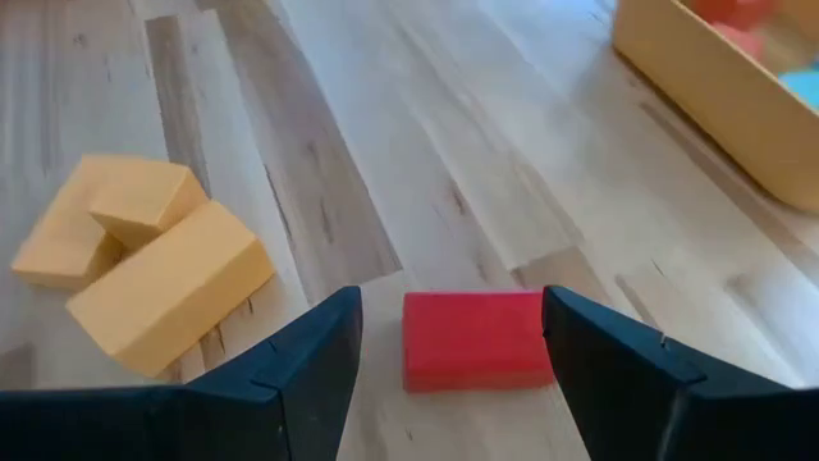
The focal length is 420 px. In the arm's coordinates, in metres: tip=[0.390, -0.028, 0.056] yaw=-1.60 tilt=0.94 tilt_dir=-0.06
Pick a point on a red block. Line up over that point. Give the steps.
Red block: at (475, 339)
Where the gripper would land: (445, 348)
Gap right in the picture ≈ 0.010 m
Gap up in the picture ≈ 0.003 m
Picture right, in the arm's axes = (cos(yaw), sin(yaw)) = (cos(-1.60), sin(-1.60)) = (-0.029, -1.000)
Picture up, in the arm's axes = (-sin(yaw), cos(yaw)) = (1.000, -0.029)
Move = gap right × picture right + gap up × picture up = 0.010 × (-0.029, -1.000) + 0.003 × (1.000, -0.029) = (0.003, -0.010) m
Target = tip + move = (0.390, -0.028) + (0.003, -0.010) = (0.393, -0.038) m
Length of the move = √(0.003² + (-0.010)²) = 0.010 m
Already lined up (within 0.02 m)? 0.010 < 0.02, so yes
